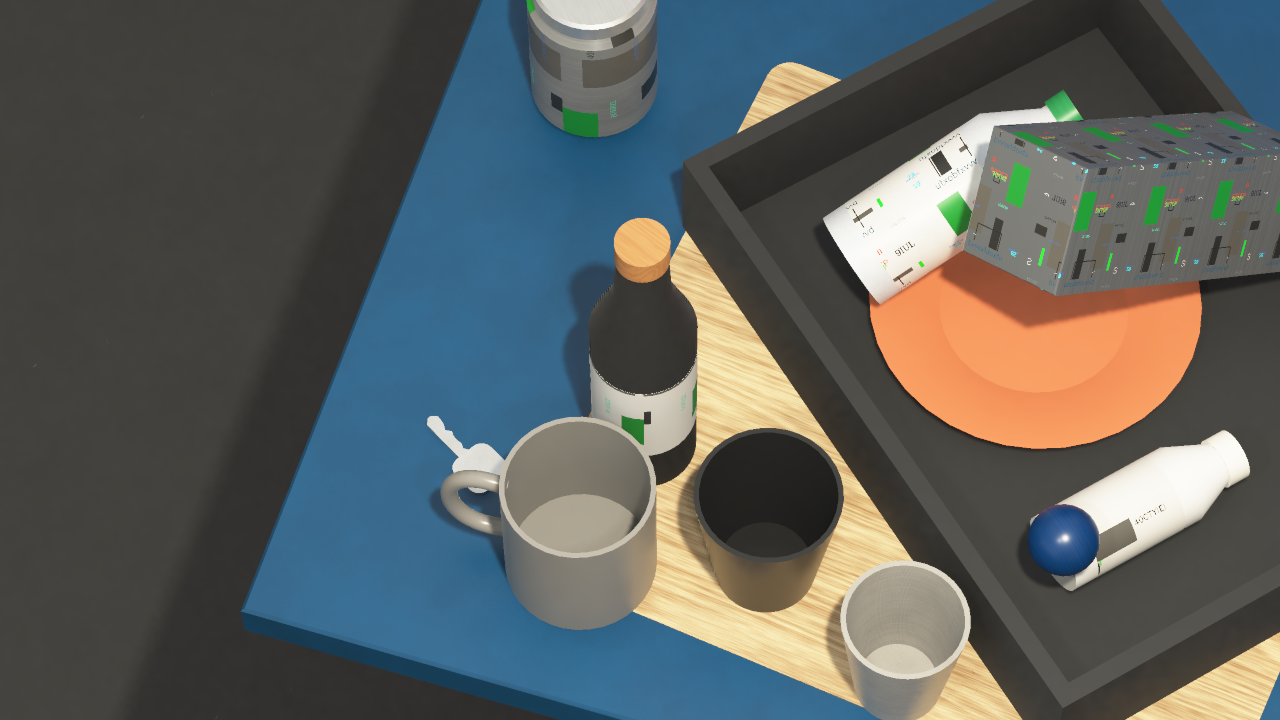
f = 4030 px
Estimate depth: pixel (526, 385). [m] Roughly is fine. Answer: 2.4 m
For this image, determine the depth of the mug at (571, 521). [m] Roughly is fine. Answer: 2.3 m
Does the cup at (903, 637) lie beyond 5.3 m of the camera? Answer: no
What's the depth of the bottle at (646, 351) in this frame (m)? Roughly is fine. Answer: 2.2 m
From where the camera is, is pixel (139, 379) the more distant one compared to pixel (1142, 573)? Answer: yes
Is pixel (1221, 508) in excess of 4.7 m from the lens? Answer: no
